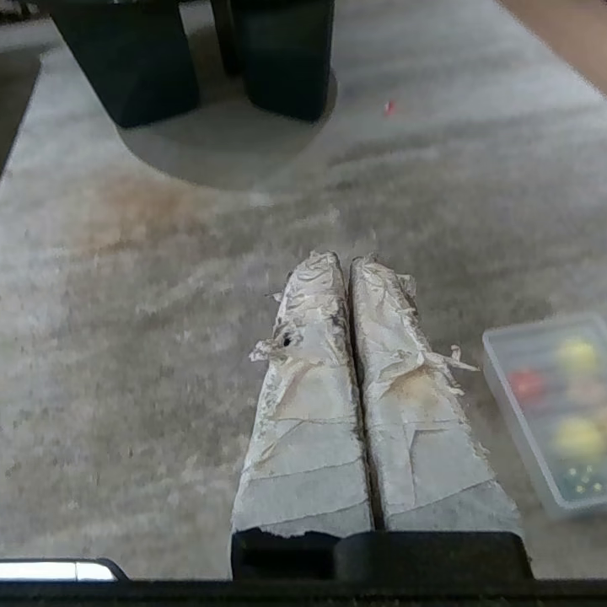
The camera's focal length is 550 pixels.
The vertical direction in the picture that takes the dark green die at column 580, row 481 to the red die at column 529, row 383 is up.
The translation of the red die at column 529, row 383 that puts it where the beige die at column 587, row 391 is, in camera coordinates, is 7.5 cm to the right, 1.0 cm down and 1.6 cm back.
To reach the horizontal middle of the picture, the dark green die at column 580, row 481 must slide left.
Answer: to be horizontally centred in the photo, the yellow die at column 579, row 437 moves left.
